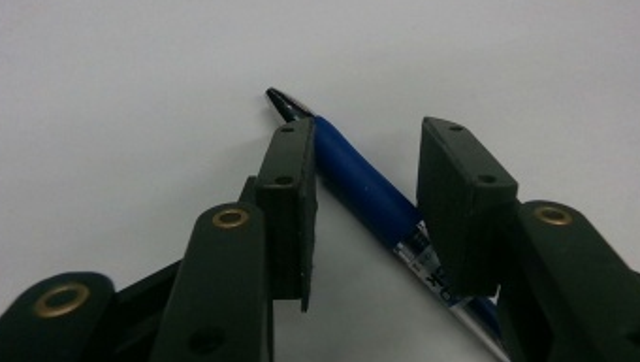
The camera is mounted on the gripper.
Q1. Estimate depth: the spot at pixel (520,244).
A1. Approx. 5.9 cm.

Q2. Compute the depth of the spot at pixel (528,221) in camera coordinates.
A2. Approx. 6.0 cm.

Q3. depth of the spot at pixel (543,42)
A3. Approx. 13.7 cm.

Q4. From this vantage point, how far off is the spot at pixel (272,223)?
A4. Approx. 7.0 cm.

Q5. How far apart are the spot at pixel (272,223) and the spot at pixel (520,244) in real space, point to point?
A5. Approx. 3.9 cm.

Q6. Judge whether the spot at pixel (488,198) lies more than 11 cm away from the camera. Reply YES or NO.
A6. NO.

